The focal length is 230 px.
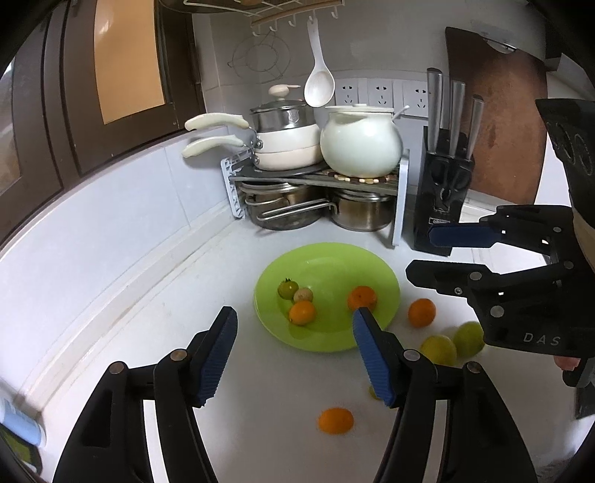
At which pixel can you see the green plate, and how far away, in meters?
(334, 260), 0.404 meters

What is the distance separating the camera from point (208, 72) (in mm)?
409

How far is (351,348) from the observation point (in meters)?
0.271

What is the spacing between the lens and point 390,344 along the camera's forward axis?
82 mm

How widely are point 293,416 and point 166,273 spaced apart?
378mm

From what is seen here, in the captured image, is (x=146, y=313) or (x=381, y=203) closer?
(x=146, y=313)

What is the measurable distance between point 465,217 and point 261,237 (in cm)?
52.0

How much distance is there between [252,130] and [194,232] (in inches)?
10.42

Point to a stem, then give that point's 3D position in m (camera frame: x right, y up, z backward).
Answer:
(288,280), at (-0.011, -0.042, -0.343)

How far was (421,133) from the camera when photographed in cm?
42.4

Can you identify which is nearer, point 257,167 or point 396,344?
point 396,344

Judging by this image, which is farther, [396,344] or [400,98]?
[400,98]

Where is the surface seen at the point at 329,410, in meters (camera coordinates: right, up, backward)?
(0.035, -0.162, -0.190)

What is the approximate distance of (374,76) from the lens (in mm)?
392

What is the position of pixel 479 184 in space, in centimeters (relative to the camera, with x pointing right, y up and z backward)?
(42.9, 15.8, -38.5)

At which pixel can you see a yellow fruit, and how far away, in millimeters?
(438,350), 202 millimeters

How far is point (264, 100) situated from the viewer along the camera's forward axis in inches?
18.56

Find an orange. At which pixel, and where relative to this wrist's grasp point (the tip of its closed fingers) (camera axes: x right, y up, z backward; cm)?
(302, 312), offset (1.0, -4.4, -16.2)

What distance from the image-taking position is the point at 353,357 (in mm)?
260

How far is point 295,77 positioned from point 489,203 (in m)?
0.572

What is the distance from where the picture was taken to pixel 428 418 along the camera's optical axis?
0.044 m

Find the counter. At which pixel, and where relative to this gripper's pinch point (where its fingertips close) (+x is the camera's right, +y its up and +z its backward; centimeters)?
(148,297), offset (-29.1, -5.6, -25.2)
